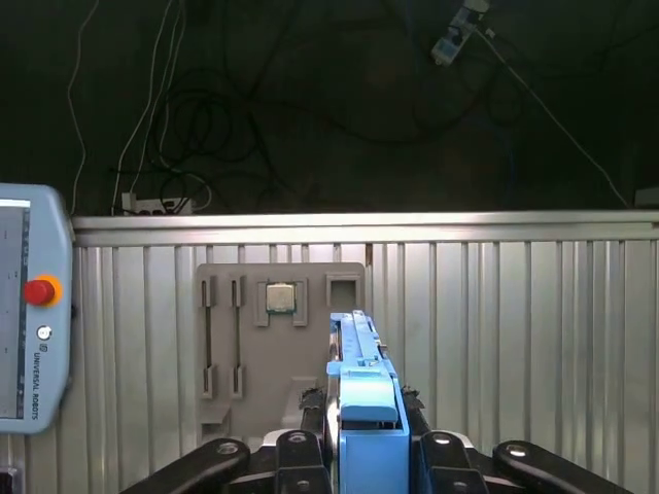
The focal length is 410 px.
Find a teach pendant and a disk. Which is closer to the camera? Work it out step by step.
Teach pendant: at (31, 310), depth ≈ 47.3 cm
Disk: at (362, 395), depth ≈ 13.1 cm
Compare the depths: 13.1 < 47.3
Answer: disk
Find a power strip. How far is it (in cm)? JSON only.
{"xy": [155, 202], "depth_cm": 134.5}
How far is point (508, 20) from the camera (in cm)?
129.4
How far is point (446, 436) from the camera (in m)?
0.12
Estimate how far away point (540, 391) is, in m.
0.51
